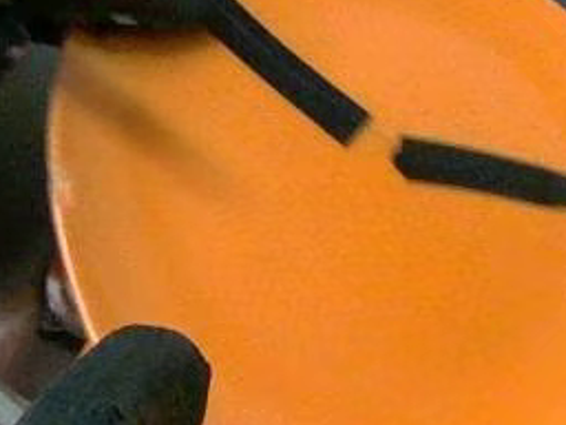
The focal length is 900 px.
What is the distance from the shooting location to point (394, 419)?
0.823 ft

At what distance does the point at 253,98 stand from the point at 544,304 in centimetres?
11.9

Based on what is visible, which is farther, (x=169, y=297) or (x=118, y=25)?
(x=118, y=25)

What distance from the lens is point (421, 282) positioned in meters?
0.282

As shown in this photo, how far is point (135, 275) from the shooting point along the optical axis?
25.2 cm

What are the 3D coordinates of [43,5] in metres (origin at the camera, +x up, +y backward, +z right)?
(0.059, -0.267, -0.069)

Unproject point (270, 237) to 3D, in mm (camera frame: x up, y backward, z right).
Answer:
(-8, -279, -4)

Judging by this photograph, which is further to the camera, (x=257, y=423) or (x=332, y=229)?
(x=332, y=229)

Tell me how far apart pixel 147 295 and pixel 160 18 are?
9.5cm

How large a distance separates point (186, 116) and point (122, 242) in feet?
0.176

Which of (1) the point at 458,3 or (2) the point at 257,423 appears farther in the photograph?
(1) the point at 458,3

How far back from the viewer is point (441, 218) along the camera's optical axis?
299mm

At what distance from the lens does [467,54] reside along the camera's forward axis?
34.2 cm

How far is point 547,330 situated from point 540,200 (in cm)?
5.5

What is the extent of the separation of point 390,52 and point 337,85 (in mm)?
30

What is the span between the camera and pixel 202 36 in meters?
0.306

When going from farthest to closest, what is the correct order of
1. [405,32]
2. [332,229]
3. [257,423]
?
[405,32] → [332,229] → [257,423]

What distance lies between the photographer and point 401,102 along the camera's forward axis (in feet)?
1.059

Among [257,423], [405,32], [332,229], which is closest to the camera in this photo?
[257,423]

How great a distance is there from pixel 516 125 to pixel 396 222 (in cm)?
7.1

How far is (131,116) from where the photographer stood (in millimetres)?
281

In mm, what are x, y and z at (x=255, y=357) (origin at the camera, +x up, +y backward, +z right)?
(-41, -251, -8)

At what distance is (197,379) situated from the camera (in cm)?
10.4
